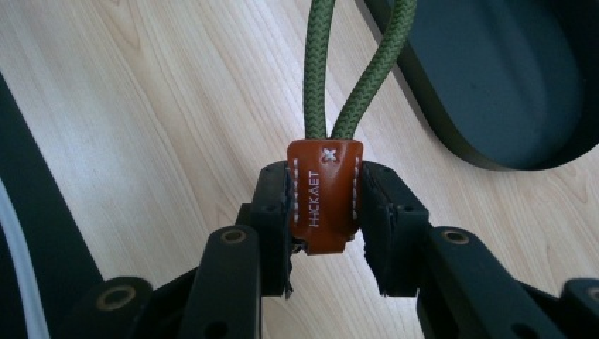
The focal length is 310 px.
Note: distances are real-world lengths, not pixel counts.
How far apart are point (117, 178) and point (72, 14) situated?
0.439ft

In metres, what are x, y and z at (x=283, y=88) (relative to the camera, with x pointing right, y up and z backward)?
(-0.013, 0.066, -0.249)

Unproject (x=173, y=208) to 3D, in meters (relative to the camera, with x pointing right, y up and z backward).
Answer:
(-0.098, -0.030, -0.238)

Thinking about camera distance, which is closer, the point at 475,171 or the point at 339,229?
the point at 339,229

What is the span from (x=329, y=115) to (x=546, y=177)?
196mm

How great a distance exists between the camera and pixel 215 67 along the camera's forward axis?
24.5 centimetres

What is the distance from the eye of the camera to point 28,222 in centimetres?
22.9

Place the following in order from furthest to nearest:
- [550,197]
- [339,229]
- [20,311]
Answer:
[550,197]
[20,311]
[339,229]

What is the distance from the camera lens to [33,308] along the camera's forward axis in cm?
22.7

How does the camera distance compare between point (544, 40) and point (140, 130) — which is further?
point (544, 40)

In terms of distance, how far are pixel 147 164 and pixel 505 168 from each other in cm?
27.7

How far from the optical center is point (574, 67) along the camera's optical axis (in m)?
0.269

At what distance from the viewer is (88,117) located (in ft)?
0.772

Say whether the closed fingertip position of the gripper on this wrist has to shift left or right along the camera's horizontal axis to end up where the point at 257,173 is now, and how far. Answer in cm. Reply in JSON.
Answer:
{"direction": "left", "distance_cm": 4.1}

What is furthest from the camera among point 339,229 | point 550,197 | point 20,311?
point 550,197

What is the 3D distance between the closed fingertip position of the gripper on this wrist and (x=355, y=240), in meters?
0.149

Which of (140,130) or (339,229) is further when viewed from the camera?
(140,130)

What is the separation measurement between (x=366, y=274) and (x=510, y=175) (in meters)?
0.150

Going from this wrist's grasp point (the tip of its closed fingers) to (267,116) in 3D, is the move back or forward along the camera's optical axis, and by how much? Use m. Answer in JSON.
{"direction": "forward", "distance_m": 0.134}

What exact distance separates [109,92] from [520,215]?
1.155 ft

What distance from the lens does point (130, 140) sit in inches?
9.34

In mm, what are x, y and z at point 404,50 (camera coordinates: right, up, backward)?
(83, 94, -241)

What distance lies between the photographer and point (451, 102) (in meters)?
0.259

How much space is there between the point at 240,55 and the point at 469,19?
199 mm

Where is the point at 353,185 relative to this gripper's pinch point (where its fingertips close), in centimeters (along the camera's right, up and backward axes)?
(0.8, 0.1, 1.8)

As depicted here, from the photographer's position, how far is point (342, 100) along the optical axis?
252 millimetres

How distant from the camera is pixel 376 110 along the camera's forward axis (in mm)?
254
